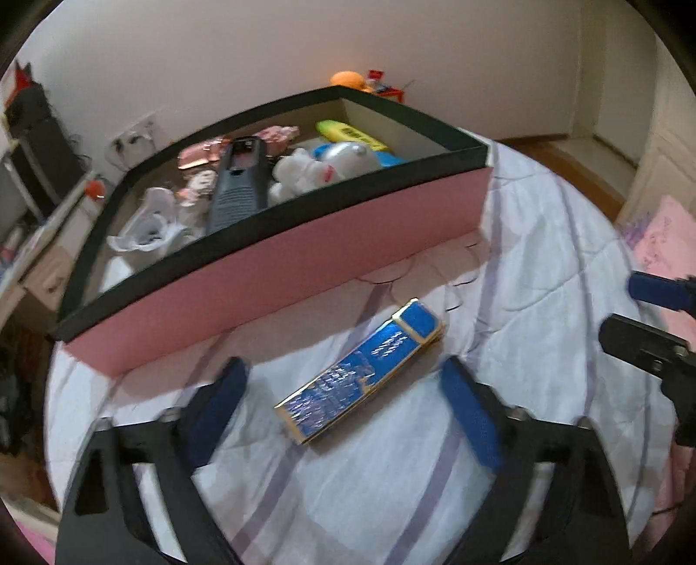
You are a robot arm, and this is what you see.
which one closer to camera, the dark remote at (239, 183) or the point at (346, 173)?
The point at (346, 173)
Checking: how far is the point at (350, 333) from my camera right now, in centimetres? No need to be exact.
13 centimetres
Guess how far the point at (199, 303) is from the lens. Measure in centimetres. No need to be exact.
12 centimetres
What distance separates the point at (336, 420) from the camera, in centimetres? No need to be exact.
10 centimetres
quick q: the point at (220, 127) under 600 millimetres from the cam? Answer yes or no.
Yes
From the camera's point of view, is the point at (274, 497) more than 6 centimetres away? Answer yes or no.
Yes
